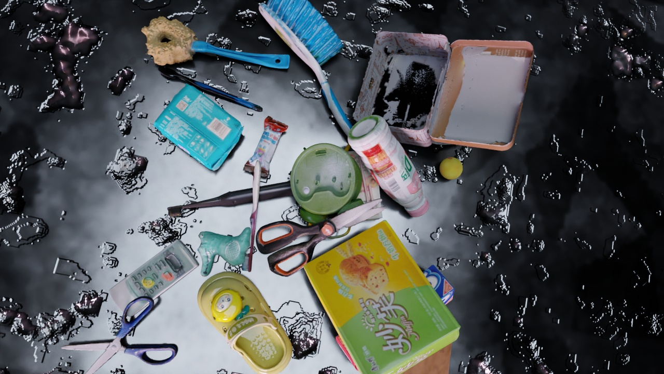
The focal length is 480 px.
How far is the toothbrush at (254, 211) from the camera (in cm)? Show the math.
Edges: (258, 160), (246, 270)
Real size across the view ≈ 18.3 cm
Apparent size = √((258 - 246)² + (270 - 160)²) = 111 px
Depth = focal length × real size / apparent size = 480 × 18.3 / 111 = 79.1 cm
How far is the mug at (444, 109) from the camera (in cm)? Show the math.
Edges: (449, 65), (446, 143)
Real size across the view ≈ 14.0 cm
Apparent size = √((449 - 446)² + (143 - 65)²) = 78 px
Depth = focal length × real size / apparent size = 480 × 14.0 / 78 = 86.2 cm
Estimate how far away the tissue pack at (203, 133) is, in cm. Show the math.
Edges: (168, 104), (231, 151)
Real size across the view ≈ 13.1 cm
Apparent size = √((231 - 168)² + (151 - 104)²) = 79 px
Depth = focal length × real size / apparent size = 480 × 13.1 / 79 = 79.6 cm
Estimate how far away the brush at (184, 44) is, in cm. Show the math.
Edges: (147, 52), (289, 56)
Real size across the view ≈ 24.7 cm
Apparent size = √((289 - 147)² + (56 - 52)²) = 142 px
Depth = focal length × real size / apparent size = 480 × 24.7 / 142 = 83.5 cm
